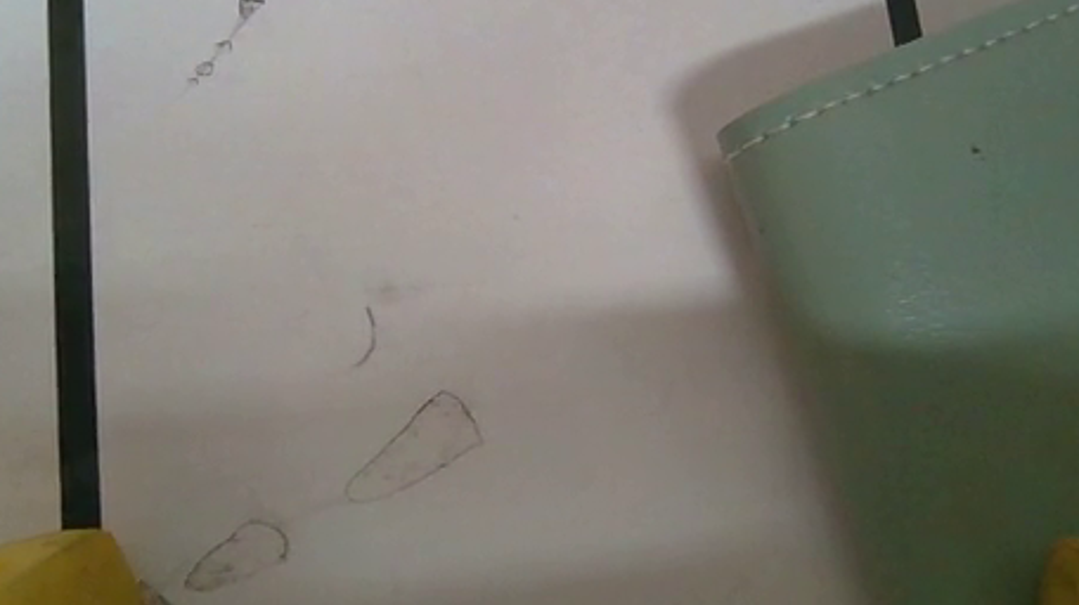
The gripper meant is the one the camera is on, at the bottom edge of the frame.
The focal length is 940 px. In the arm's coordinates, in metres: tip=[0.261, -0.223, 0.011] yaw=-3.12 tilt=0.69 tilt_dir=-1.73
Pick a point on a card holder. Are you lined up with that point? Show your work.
Card holder: at (1044, 355)
Going straight down, the gripper lands at: (570, 573)
Gap right in the image ≈ 0.048 m
Gap up in the image ≈ 0.022 m
Image right, in the arm's axes = (cos(yaw), sin(yaw)) = (cos(-3.12), sin(-3.12)) = (-1.000, -0.022)
Image up, in the arm's axes = (-sin(yaw), cos(yaw)) = (0.022, -1.000)
Move = gap right × image right + gap up × image up = 0.048 × (-1.000, -0.022) + 0.022 × (0.022, -1.000) = (-0.048, -0.023) m
Target = tip + move = (0.261, -0.223) + (-0.048, -0.023) = (0.213, -0.246) m
Distance to move = √((-0.048)² + (-0.023)²) = 0.053 m
Lined up (within 0.02 m)? 0.053 ≥ 0.02, so no
